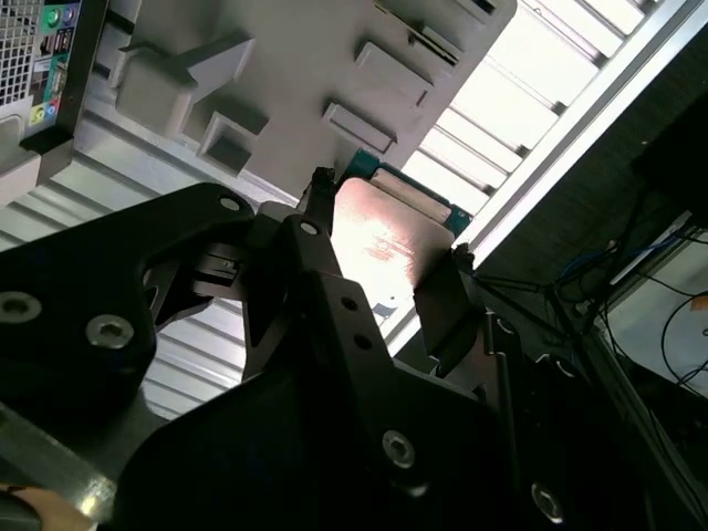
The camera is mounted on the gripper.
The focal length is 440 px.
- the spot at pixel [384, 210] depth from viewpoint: 14 cm.
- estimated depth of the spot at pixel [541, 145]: 34 cm.
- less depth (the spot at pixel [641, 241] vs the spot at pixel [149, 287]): The spot at pixel [149, 287].
